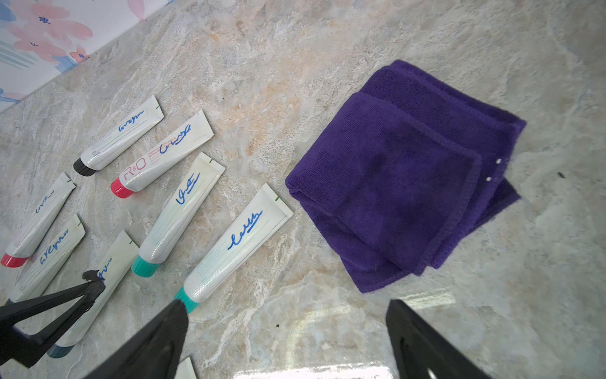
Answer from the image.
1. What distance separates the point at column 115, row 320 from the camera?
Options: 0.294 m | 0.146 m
0.294 m
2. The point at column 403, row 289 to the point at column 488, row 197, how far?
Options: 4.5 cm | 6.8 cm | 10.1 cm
10.1 cm
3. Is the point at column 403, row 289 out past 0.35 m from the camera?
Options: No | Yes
No
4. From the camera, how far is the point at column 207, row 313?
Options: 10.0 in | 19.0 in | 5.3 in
10.0 in
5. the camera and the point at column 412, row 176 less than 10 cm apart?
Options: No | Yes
No
